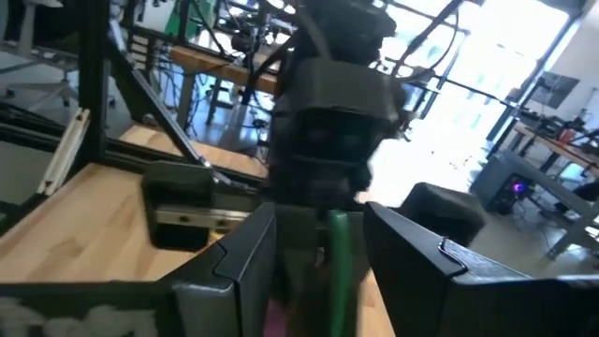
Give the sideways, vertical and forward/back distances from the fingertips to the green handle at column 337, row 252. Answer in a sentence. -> Shift 7 millimetres right, 26 millimetres down and 15 millimetres forward.
